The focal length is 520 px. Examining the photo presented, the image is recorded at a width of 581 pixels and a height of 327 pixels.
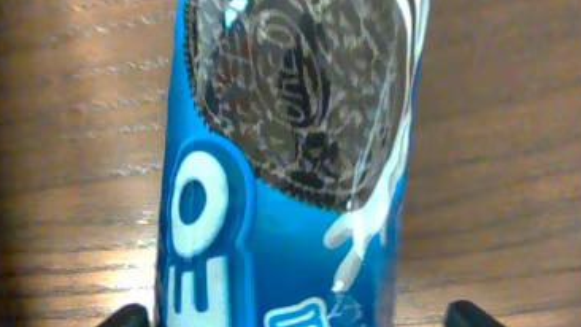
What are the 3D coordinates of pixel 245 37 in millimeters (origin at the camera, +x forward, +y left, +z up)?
(73, 6, 18)

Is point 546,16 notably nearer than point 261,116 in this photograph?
No

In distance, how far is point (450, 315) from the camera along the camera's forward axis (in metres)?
0.09

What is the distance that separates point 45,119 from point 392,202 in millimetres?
82

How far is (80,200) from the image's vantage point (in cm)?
11.9

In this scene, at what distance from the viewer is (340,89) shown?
7.4 cm

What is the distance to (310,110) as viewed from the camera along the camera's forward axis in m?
0.07

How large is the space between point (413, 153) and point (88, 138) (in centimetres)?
7.4

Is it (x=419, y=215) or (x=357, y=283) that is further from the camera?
(x=419, y=215)

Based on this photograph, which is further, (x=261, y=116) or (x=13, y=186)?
(x=13, y=186)

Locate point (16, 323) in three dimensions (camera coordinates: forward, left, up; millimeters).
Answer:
(123, 65, -38)

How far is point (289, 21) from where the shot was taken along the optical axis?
72mm

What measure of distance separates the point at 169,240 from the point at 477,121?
0.07 metres

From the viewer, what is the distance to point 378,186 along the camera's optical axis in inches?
3.09

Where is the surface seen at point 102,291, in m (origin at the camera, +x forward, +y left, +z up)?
(0.121, 0.044, -0.030)

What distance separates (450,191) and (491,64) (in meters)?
0.03

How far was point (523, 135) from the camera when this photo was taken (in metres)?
0.11

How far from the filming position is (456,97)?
0.11 meters

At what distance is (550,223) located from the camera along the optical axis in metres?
0.11

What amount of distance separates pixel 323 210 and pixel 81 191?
0.224 ft

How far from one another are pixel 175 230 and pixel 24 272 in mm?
62
